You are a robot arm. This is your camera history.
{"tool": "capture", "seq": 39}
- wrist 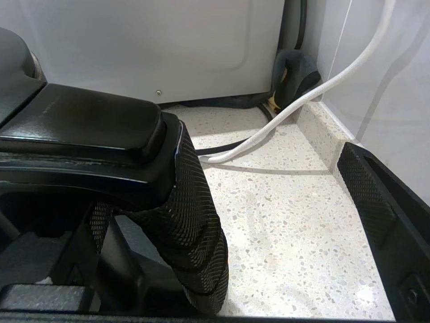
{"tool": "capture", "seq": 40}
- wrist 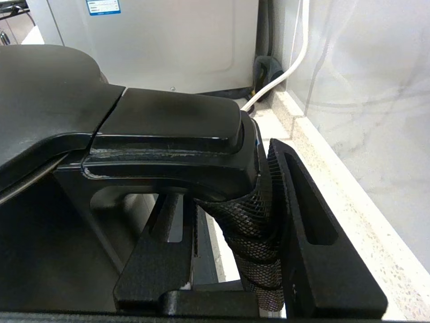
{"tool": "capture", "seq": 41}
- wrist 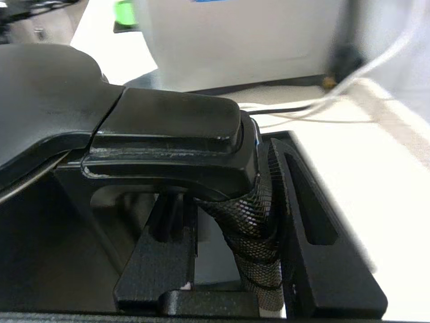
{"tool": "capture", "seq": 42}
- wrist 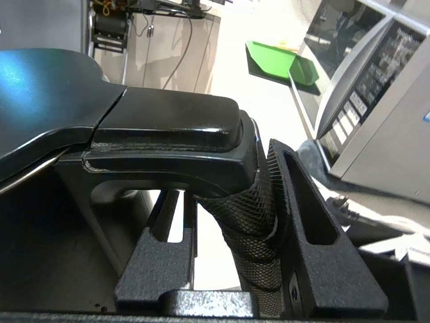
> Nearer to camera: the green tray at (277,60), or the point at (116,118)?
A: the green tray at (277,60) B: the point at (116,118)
B
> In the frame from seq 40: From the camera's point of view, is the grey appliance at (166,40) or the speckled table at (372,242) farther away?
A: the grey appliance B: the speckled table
A
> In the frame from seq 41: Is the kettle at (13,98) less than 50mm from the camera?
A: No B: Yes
A
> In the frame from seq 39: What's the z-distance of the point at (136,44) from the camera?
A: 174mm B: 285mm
B
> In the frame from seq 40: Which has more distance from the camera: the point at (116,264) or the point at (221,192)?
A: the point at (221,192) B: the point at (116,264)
B
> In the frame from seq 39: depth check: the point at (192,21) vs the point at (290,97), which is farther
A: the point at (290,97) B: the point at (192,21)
A
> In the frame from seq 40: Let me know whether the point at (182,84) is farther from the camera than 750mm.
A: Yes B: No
B
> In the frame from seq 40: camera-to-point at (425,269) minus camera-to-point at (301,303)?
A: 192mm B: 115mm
A
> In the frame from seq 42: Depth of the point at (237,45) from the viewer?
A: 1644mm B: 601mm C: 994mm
C
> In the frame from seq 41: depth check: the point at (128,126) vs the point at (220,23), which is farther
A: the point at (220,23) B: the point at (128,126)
A
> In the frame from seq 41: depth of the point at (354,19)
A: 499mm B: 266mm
A
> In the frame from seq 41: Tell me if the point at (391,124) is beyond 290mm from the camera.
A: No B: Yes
B
